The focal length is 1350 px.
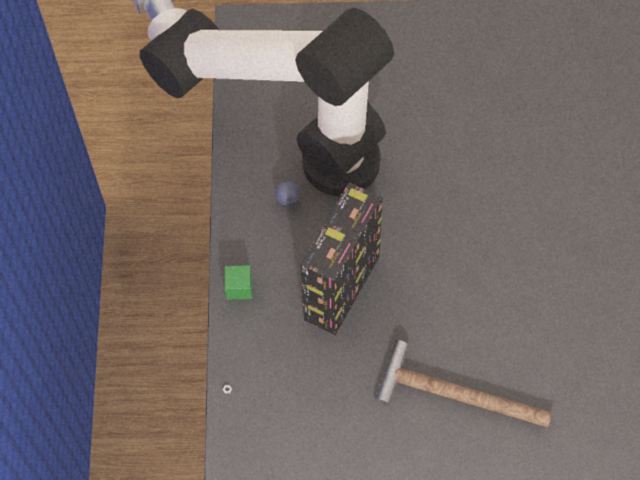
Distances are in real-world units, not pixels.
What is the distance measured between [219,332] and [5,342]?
365 mm

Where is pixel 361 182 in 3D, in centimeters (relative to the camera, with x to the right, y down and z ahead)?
(7.4, -10.2, 238.5)

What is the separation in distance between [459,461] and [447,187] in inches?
20.03

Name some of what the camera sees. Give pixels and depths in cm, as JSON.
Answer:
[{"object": "block", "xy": [238, 282], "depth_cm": 229.0}, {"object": "box", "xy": [341, 258], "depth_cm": 211.1}]

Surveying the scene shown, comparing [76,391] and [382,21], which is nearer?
[382,21]

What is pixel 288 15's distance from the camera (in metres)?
2.59

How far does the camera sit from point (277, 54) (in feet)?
7.09

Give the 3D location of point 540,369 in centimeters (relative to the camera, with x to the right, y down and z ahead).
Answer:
(37.0, 21.7, 225.6)

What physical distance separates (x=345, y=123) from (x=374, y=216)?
0.18 meters

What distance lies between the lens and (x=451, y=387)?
7.275 feet

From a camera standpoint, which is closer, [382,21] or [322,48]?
[322,48]

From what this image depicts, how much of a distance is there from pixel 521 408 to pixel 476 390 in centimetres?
7.9

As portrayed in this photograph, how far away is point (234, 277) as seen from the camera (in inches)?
90.32

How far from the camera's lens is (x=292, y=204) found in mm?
2389

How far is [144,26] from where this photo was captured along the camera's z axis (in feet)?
11.82

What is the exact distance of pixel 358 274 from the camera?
224.7 cm

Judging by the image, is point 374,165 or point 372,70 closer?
point 372,70

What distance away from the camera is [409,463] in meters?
2.19
